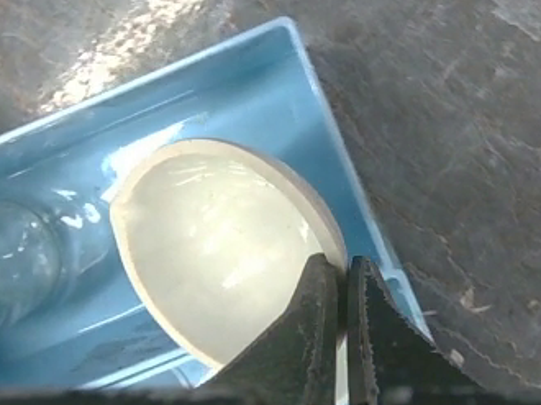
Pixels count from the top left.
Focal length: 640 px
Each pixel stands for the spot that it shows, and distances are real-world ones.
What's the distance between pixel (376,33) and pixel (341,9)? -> About 1.5 cm.
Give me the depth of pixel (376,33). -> About 23.2 cm.
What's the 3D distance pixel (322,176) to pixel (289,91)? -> About 3.4 cm.
